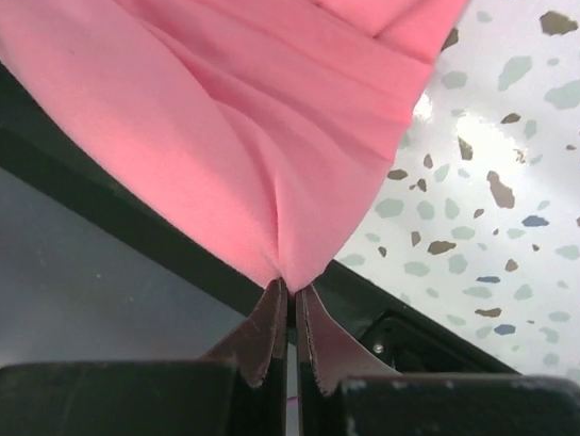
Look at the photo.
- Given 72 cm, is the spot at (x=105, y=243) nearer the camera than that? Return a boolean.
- True
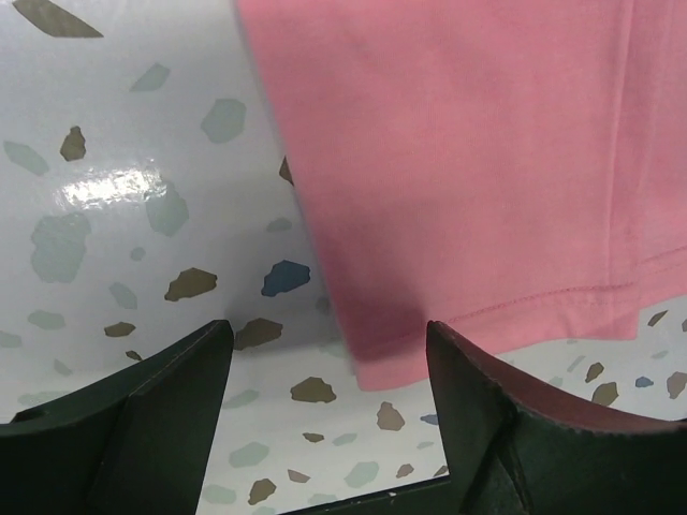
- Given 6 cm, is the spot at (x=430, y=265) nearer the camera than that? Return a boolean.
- False
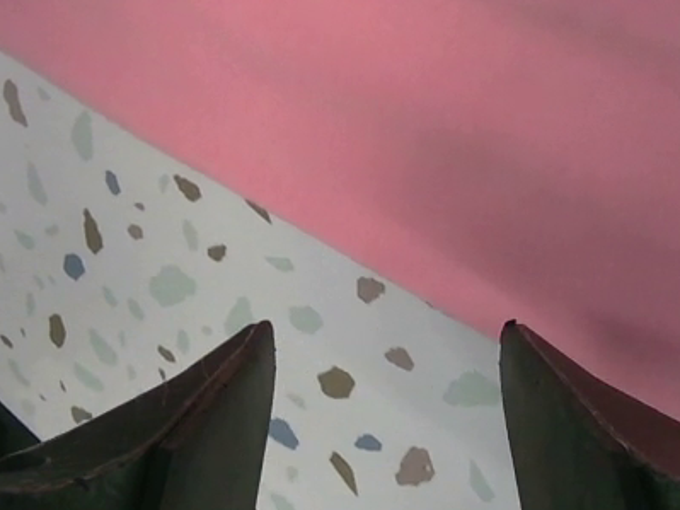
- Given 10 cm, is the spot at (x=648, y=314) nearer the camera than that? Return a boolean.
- False
